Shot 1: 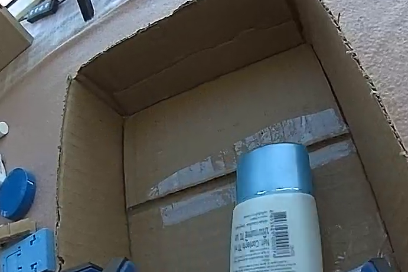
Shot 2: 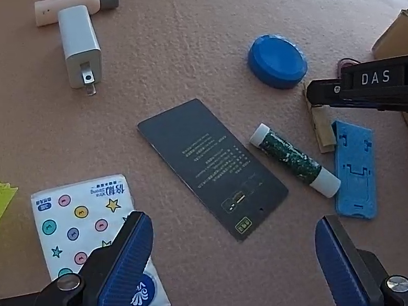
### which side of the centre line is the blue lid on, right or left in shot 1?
Right.

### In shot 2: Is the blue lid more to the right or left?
Right.

